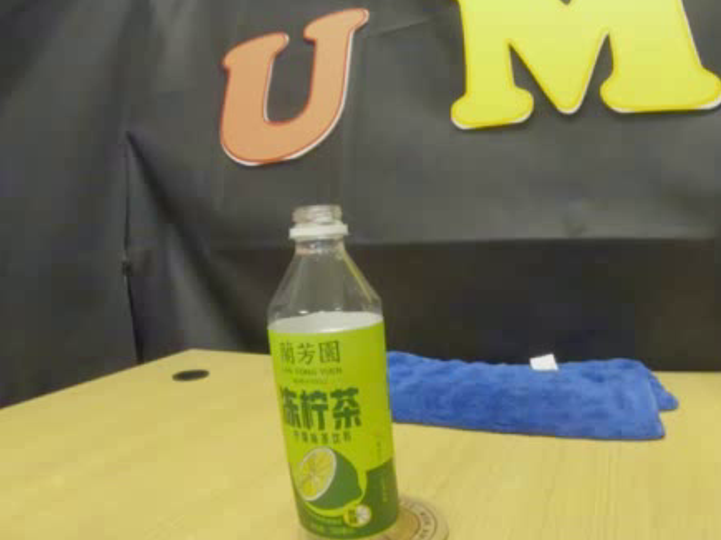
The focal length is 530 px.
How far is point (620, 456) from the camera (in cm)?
40.3
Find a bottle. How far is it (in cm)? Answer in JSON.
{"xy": [324, 310], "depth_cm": 26.1}
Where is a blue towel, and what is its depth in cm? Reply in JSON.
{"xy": [595, 401], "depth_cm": 51.3}
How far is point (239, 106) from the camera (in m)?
0.860
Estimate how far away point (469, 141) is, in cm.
67.5
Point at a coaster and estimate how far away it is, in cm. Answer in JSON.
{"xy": [426, 537], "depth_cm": 29.2}
